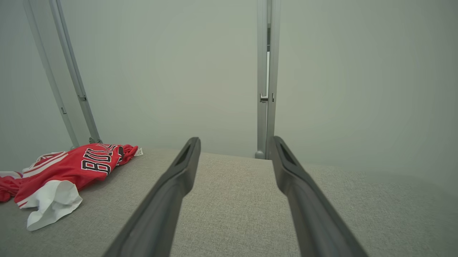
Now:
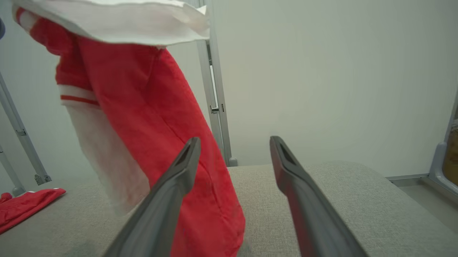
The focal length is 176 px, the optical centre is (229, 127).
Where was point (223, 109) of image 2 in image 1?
[273, 98]
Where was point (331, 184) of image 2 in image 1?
[401, 201]
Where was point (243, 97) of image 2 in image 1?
[298, 88]
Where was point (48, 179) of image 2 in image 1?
[100, 143]
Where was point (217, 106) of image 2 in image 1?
[267, 95]
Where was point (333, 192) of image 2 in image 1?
[405, 211]
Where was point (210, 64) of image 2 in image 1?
[268, 50]
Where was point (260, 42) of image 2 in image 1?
[329, 29]
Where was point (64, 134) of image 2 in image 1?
[119, 105]
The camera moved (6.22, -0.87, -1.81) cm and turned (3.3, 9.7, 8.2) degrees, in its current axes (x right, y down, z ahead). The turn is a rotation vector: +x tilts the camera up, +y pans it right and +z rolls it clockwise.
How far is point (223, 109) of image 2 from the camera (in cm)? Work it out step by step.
Match in image 1: (273, 98)
Lens distortion: small
Corrected for the turn = (273, 98) rotated by (-3.3, -9.7, -8.2) degrees = (239, 105)
Shift in x = 239 - 223 = 16 px
Pixels from centre = 239 - 229 = 10 px
Depth = (focal length * move right - pixels from centre * move ahead) / shift = (176 * 6.22 - 10 * (-1.81)) / 16 = (1094.72 - (-18.1)) / 16 = 1112.82 / 16 = 69.6 cm
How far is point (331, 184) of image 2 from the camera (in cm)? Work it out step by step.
Match in image 1: (401, 201)
Lens distortion: too large to triangulate
Depth by eye: about 37.1 cm
